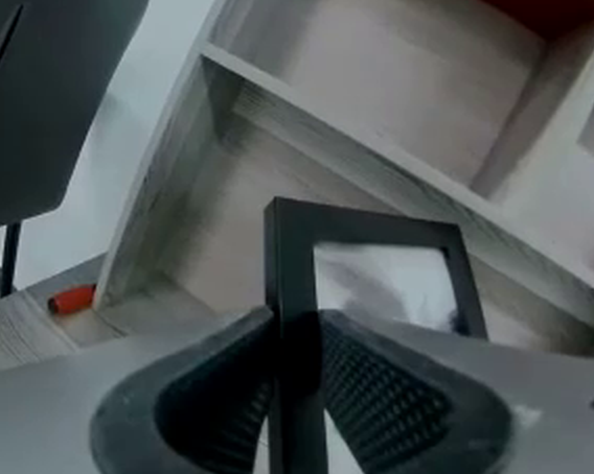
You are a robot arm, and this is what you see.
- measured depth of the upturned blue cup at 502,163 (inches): not in this picture
- the shelf at 252,7 depth from viewpoint (inches): 10.0
